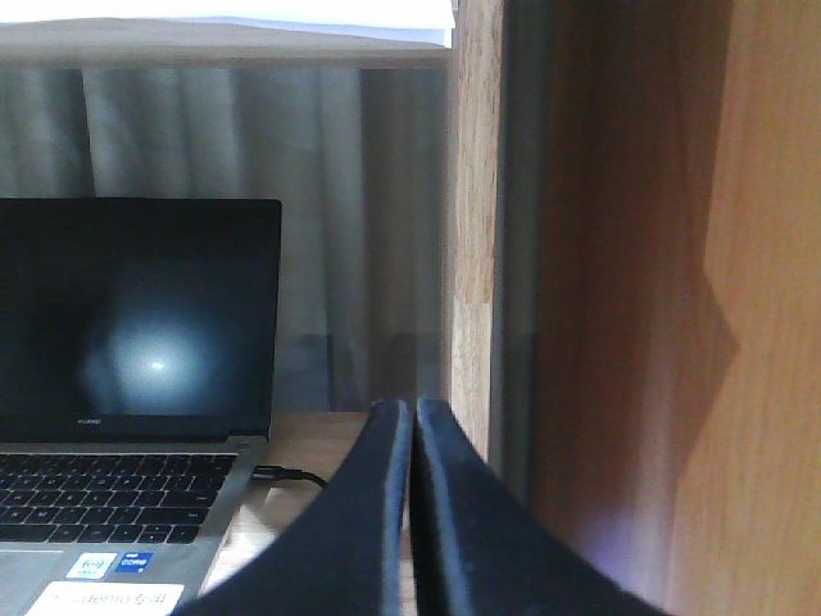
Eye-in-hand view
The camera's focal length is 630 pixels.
> Give the up/down error between the gripper's forward axis and the paper seen at <64, 597>, measured in the wrist camera view. Report lengths in meters. Just the number. Count down as positive.
+0.225
> Before grasping the paper seen at <64, 597>, should you move the gripper right? True or false?
false
> Is the gripper going to be short of the paper seen at <64, 597> even after moving 0.4 meters in the direction it points? True or false?
false
